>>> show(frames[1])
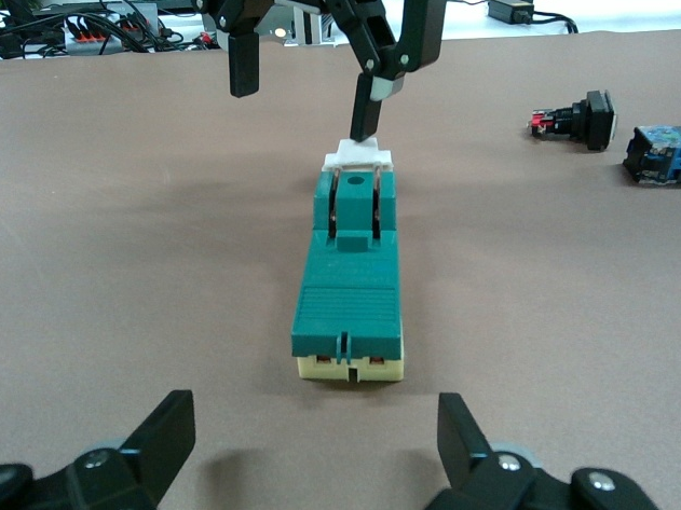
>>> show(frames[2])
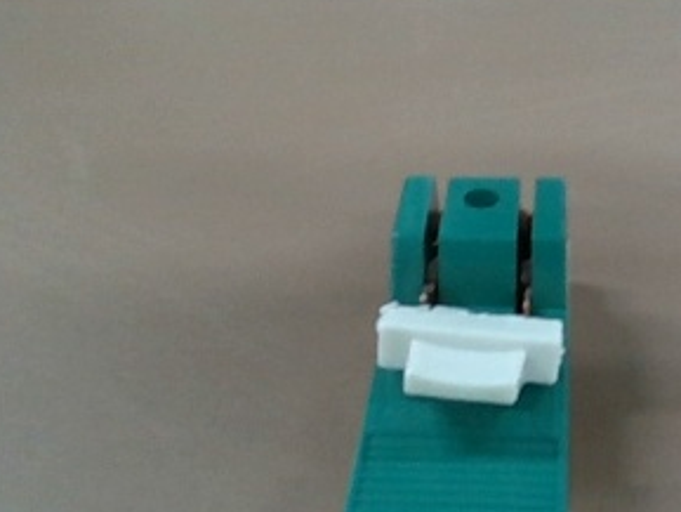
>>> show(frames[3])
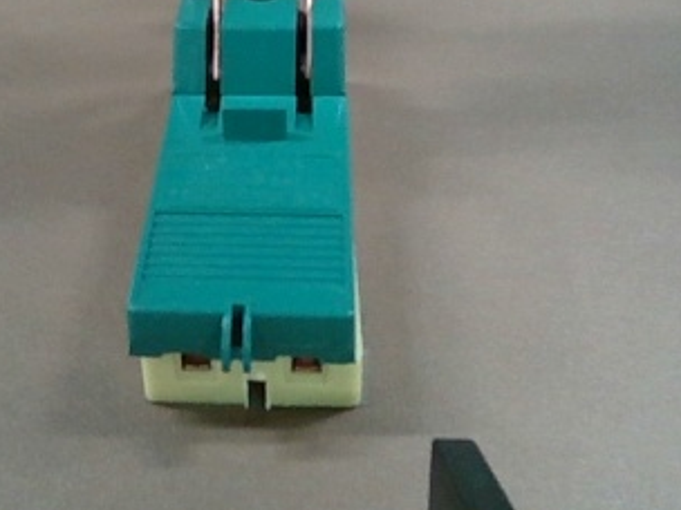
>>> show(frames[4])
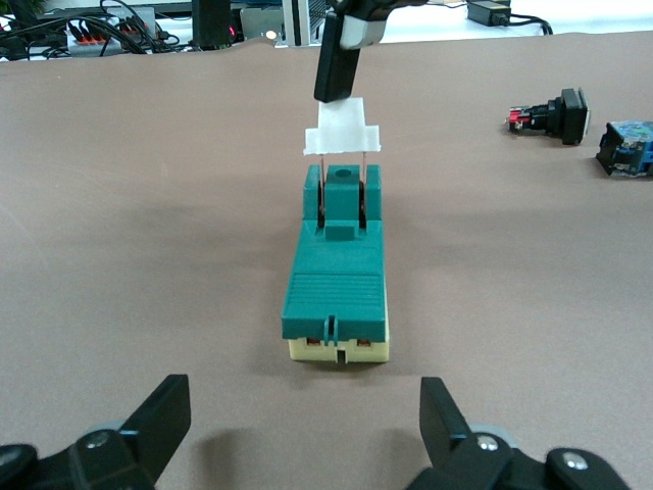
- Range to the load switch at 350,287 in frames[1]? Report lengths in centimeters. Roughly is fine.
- 18 centimeters, roughly.
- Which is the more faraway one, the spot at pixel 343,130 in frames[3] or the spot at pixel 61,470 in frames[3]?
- The spot at pixel 343,130 in frames[3], by depth.
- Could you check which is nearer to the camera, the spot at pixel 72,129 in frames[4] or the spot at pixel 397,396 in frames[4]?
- The spot at pixel 397,396 in frames[4], it seems.
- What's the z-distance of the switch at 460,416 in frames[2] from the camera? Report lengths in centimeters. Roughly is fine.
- Depth: 19 centimeters.
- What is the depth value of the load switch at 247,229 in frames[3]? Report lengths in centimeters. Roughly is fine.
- I'd estimate 18 centimeters.
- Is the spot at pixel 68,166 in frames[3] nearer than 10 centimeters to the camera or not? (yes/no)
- no
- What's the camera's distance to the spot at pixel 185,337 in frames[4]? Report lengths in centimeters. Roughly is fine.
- It's about 19 centimeters away.
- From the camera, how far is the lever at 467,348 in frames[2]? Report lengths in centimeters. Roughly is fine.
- I'd say 19 centimeters.
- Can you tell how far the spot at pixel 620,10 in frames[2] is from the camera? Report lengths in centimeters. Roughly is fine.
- Maybe 44 centimeters.
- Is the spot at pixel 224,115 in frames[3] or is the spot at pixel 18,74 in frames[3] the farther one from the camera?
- The more distant is the spot at pixel 18,74 in frames[3].
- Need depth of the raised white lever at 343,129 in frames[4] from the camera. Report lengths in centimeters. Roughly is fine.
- The raised white lever at 343,129 in frames[4] sits about 21 centimeters away.
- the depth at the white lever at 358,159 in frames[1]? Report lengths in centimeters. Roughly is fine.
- It's roughly 24 centimeters from the lens.
